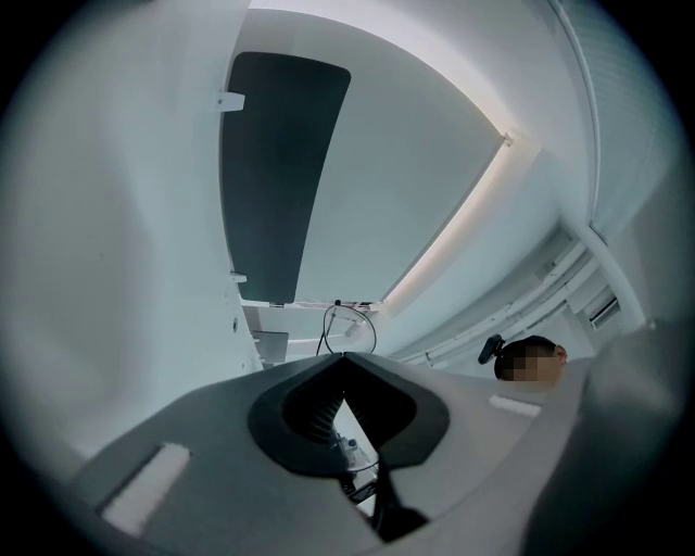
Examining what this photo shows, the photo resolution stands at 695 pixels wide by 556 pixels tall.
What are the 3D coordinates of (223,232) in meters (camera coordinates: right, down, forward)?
(-0.371, -0.123, 0.414)

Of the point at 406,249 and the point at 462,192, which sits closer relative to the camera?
the point at 462,192

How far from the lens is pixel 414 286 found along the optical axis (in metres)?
1.022

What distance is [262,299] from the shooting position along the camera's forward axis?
2.150ft

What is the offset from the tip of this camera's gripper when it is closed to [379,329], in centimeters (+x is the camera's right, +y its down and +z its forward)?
(25.4, 39.8, 115.7)

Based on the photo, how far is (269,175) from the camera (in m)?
0.326

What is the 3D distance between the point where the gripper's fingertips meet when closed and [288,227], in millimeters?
415

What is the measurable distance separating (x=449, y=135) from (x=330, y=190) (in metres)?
0.495

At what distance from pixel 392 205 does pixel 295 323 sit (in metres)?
1.061

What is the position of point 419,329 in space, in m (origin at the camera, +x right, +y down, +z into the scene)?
(0.682, 0.524, 1.417)

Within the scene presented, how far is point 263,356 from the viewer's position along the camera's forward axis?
1.105 metres

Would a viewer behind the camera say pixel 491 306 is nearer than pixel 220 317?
No

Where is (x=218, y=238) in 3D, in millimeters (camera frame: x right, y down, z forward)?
(-367, -102, 393)

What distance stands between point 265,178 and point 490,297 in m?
1.875

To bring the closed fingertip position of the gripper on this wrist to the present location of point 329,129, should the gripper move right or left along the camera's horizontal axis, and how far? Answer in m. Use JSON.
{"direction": "left", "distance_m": 0.045}

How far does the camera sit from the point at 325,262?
80.7 cm

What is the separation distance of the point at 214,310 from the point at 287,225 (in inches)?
13.20

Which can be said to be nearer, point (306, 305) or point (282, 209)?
point (282, 209)

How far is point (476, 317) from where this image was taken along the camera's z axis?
4.407 ft

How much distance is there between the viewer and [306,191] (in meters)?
0.374

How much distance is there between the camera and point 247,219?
395 mm

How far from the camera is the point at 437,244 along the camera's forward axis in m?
0.874

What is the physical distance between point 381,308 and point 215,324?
1.117 metres

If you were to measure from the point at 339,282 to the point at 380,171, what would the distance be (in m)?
0.623

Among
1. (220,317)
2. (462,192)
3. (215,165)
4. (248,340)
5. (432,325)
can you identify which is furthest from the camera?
(432,325)

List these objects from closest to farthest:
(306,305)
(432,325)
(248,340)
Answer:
(248,340)
(306,305)
(432,325)

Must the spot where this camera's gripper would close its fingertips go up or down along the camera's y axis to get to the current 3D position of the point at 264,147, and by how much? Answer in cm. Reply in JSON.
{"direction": "up", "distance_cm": 32.7}
